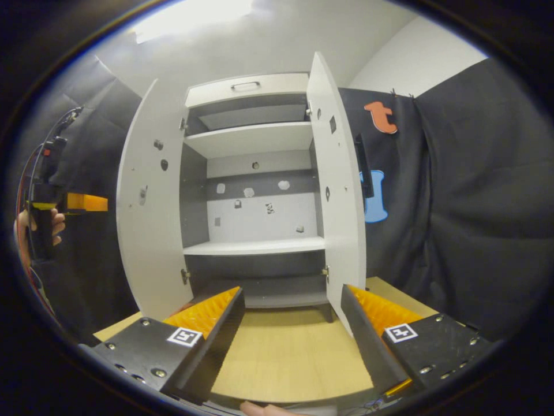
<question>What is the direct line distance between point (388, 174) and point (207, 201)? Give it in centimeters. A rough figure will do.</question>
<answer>Approx. 94 cm</answer>
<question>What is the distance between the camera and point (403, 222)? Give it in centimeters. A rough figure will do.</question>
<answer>Approx. 84 cm</answer>
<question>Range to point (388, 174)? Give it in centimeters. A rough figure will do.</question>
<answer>Approx. 85 cm</answer>
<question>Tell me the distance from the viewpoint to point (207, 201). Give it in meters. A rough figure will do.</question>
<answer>Approx. 0.83 m</answer>
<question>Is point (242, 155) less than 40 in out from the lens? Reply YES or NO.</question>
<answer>YES</answer>
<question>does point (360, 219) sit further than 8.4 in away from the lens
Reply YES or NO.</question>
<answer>YES</answer>
